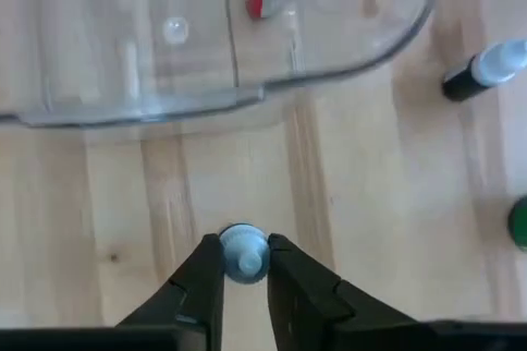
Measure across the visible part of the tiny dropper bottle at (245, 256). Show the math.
Real span ≈ 1.8 cm
Opposite edges: (240, 223), (250, 283)
Span in pixels = √((250 - 240)² + (283 - 223)²) = 61 px
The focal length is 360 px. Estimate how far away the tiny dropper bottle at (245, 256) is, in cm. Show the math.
Distance = focal length × real span / span in pixels = 360 × 1.8 / 61 = 10.6 cm
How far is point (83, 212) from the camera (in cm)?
19.8
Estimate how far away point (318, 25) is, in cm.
19.7
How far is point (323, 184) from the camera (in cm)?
19.7
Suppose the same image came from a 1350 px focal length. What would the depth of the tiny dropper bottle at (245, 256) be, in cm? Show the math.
Distance = focal length × real span / span in pixels = 1350 × 1.8 / 61 = 39.8 cm
